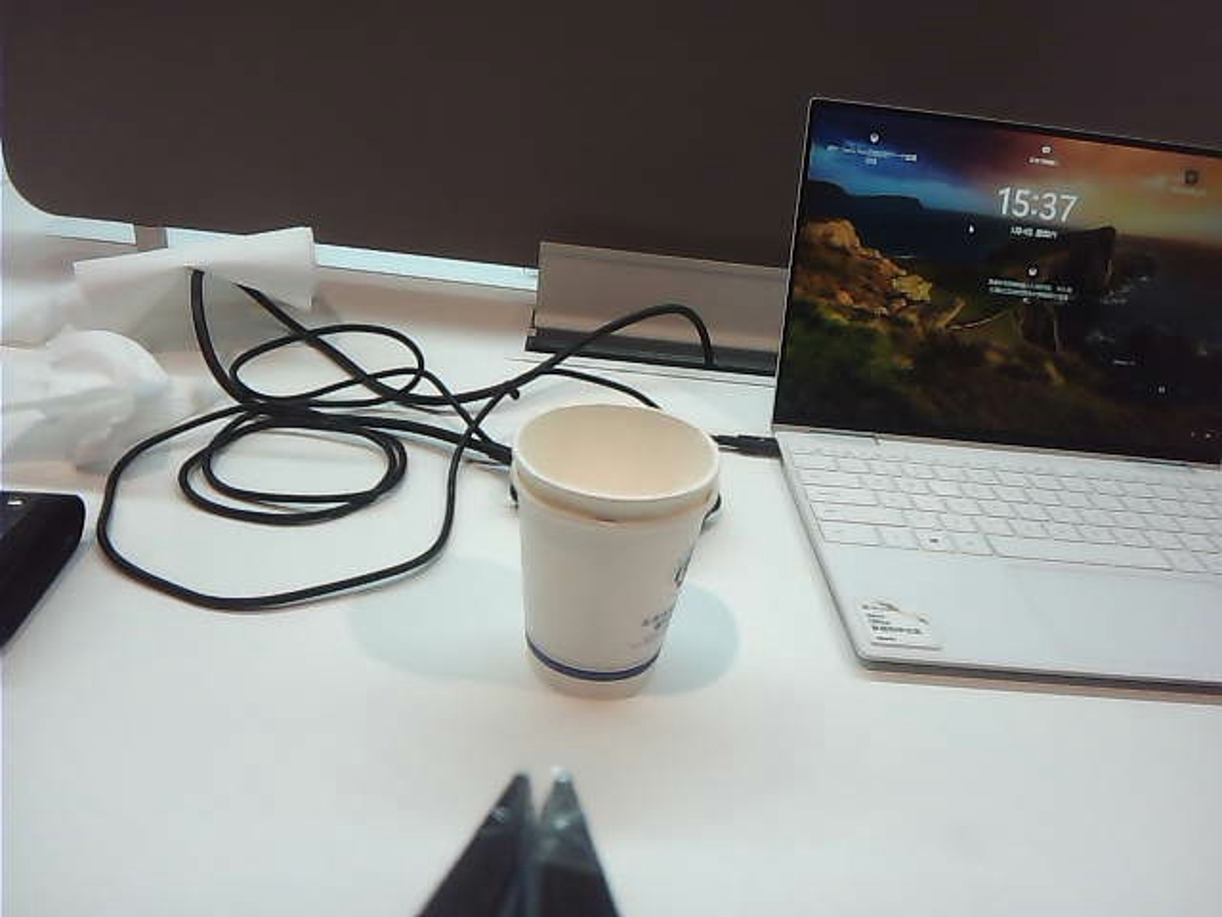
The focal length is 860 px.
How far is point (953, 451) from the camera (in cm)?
53.5
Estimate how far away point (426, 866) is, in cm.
25.9
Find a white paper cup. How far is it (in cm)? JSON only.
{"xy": [611, 545], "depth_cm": 28.5}
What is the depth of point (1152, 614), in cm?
40.8
